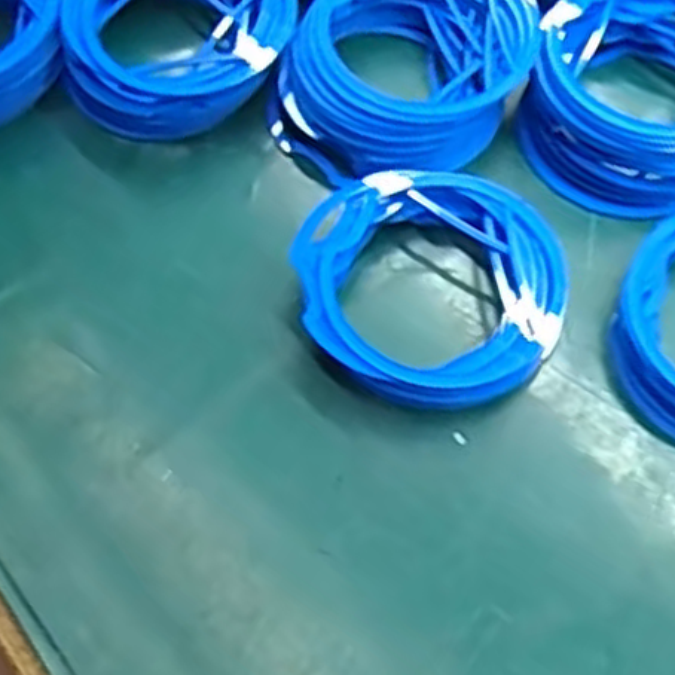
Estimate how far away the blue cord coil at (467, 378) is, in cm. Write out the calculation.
Endpoints: (299, 289), (567, 289)
Actual span ≈ 10.8 cm
Span in the image = 567 − 299 = 268 px
Focal length ≈ 970 px
Depth = focal length × actual span ÷ span in the image = 970 × 10.8 ÷ 268 = 39.1 cm
